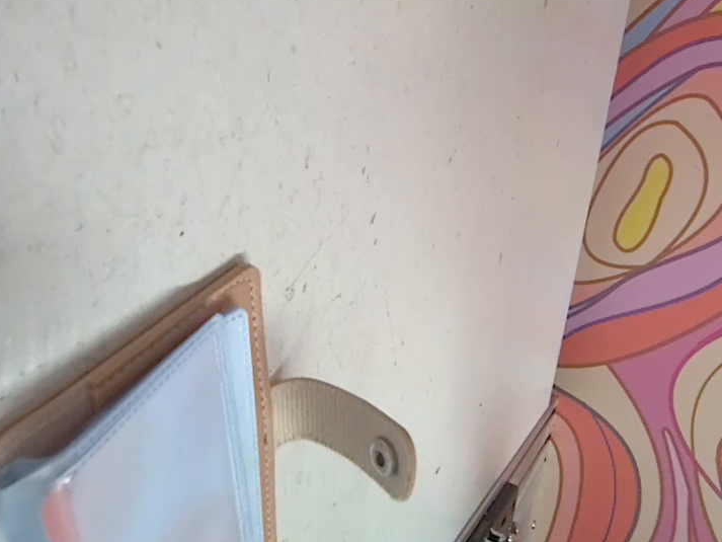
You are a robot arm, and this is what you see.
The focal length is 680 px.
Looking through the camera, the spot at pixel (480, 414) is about 462mm away.
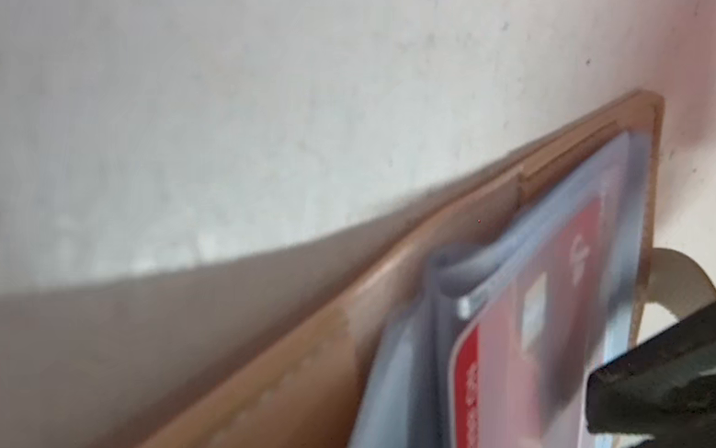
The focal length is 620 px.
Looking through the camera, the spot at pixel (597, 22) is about 106mm away.
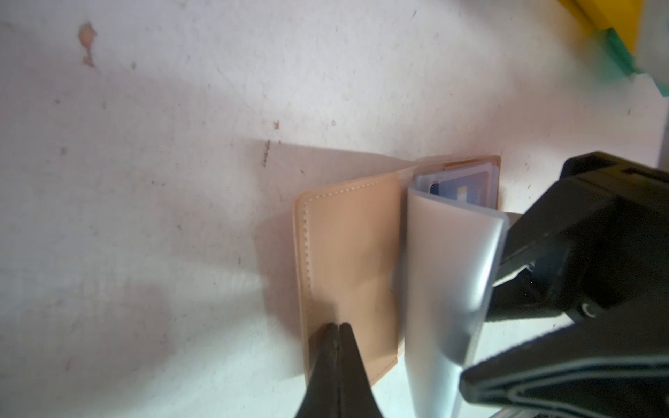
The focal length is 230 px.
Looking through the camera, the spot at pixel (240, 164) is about 88mm away.
